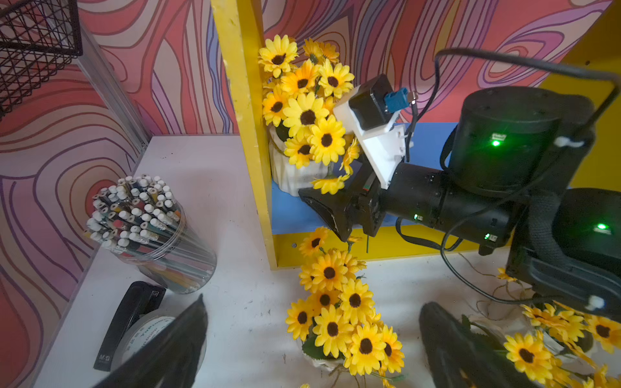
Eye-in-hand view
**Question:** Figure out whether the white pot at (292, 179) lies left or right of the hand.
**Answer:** left

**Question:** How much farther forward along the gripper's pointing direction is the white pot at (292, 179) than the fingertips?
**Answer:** 19.6 centimeters

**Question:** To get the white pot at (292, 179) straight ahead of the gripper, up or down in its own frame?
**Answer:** down

